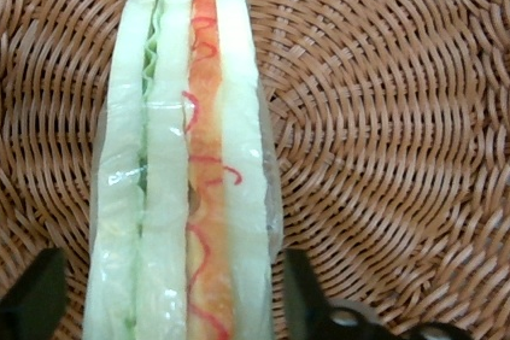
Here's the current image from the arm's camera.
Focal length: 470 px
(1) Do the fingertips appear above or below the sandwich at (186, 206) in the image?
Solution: below
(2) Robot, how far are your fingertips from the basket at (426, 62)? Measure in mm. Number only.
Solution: 136
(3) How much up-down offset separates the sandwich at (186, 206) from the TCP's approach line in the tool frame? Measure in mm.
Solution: up: 33
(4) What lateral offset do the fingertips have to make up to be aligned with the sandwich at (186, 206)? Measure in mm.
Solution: right: 5
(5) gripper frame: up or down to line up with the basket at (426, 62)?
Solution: up
